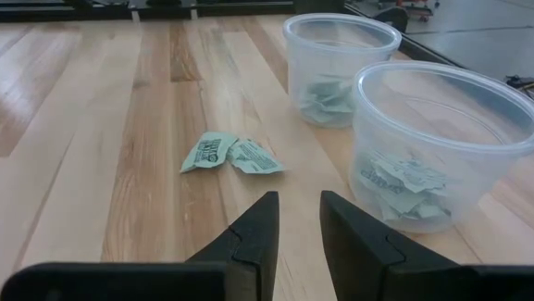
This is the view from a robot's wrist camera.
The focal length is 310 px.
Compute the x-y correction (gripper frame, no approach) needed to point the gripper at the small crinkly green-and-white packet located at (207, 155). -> It's 65 millimetres to the left and 39 millimetres down in the gripper's frame.
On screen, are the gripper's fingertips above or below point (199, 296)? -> The gripper's fingertips appear above point (199, 296) in the photo.
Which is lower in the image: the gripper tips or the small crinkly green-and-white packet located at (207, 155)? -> In the image, the gripper tips appear lower than the small crinkly green-and-white packet located at (207, 155).
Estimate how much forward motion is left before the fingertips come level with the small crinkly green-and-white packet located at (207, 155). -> Estimated 147 millimetres.
